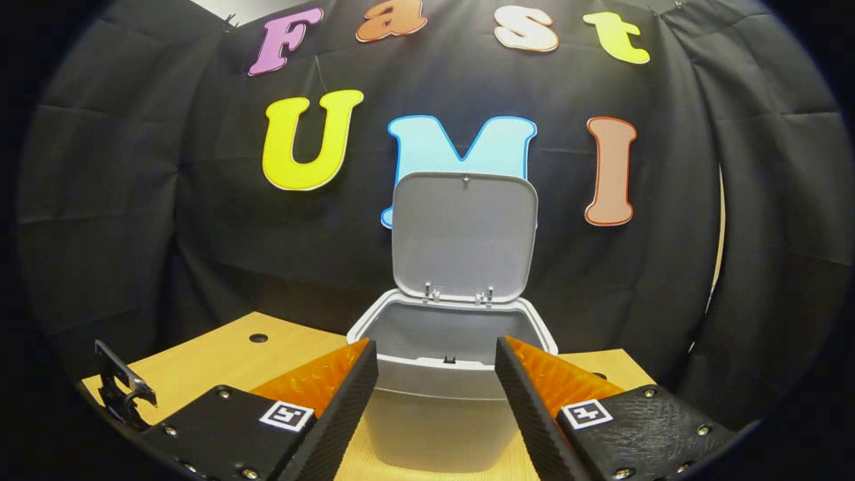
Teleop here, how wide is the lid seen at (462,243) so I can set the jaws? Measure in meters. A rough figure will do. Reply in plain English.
The width across the lid seen at (462,243) works out to 0.19 m.
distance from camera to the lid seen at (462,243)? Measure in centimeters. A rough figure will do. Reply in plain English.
The z-distance from the camera to the lid seen at (462,243) is 38 cm.
